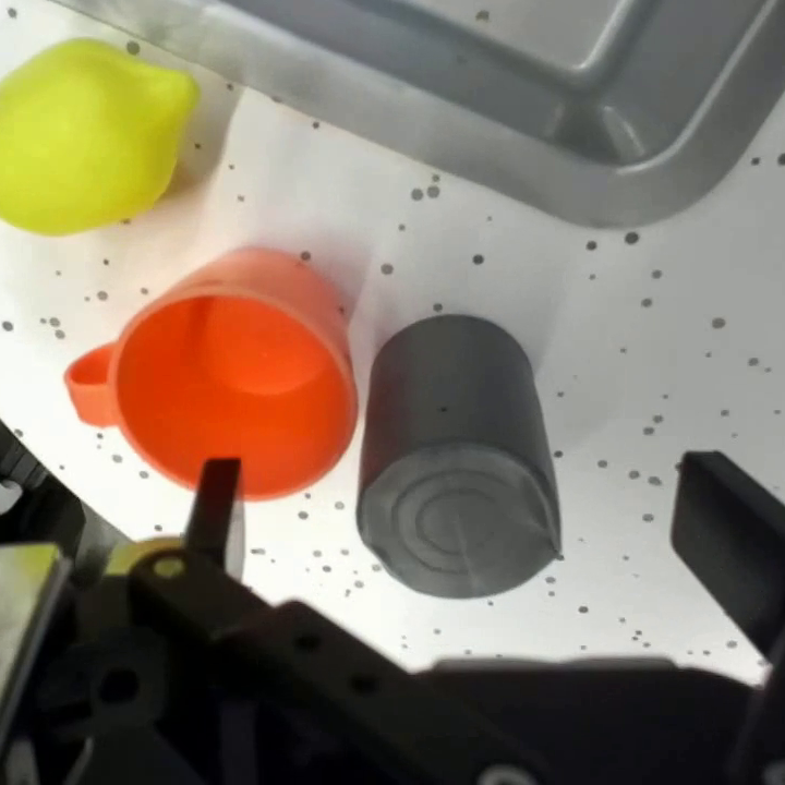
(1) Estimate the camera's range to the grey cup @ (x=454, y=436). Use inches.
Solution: 6.4 in.
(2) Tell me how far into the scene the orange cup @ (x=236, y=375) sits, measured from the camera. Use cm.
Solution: 22.1 cm.
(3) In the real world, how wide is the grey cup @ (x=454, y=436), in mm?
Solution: 40 mm.
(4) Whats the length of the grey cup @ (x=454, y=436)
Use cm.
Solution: 7.1 cm.
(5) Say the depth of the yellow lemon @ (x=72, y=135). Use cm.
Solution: 16.3 cm.
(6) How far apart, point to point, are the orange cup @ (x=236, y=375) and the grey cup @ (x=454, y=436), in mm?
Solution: 79 mm.
